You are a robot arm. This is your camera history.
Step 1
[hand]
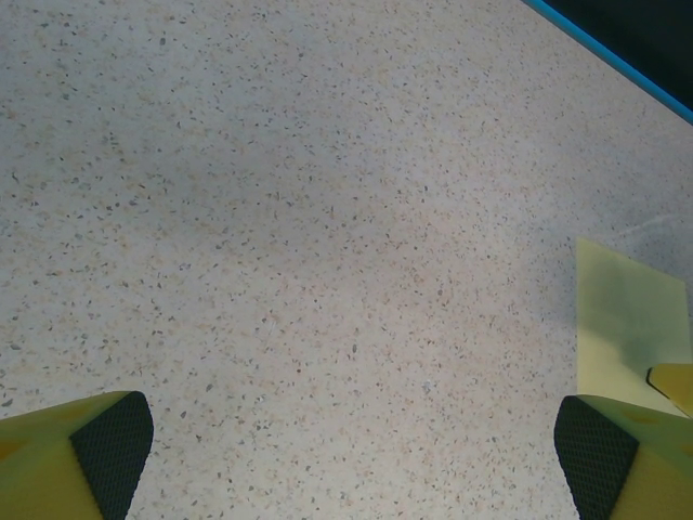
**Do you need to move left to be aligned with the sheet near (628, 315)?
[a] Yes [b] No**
b

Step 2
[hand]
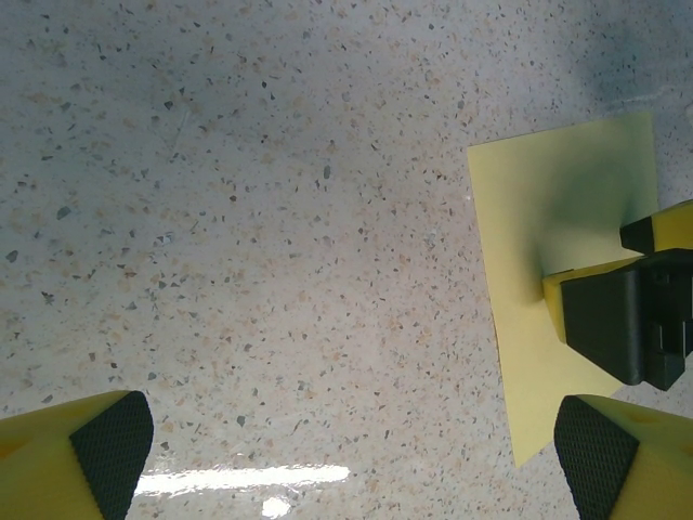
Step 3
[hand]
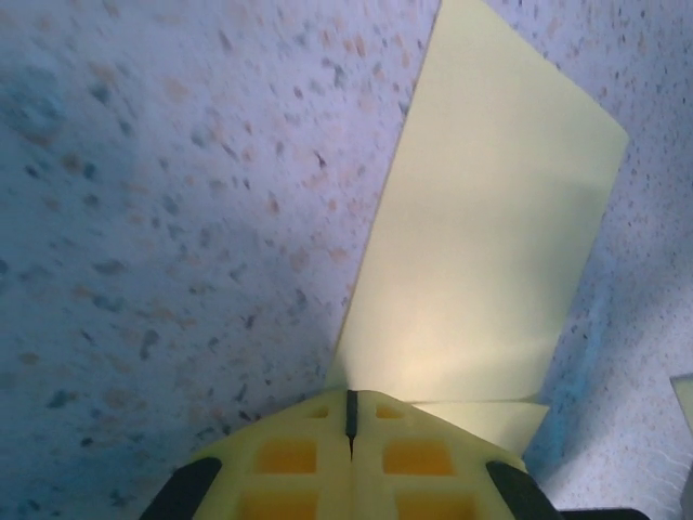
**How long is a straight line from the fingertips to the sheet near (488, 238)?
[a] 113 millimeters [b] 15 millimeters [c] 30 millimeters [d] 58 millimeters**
d

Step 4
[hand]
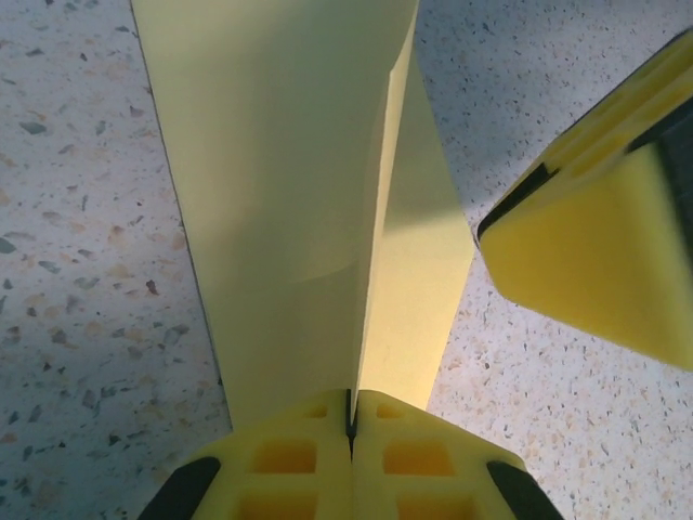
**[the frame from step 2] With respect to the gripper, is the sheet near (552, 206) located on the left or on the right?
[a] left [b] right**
b

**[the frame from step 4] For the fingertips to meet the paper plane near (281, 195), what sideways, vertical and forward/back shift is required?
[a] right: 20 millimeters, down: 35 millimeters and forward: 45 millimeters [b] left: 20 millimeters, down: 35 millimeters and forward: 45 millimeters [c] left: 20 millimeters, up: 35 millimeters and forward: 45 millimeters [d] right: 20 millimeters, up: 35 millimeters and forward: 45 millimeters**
c

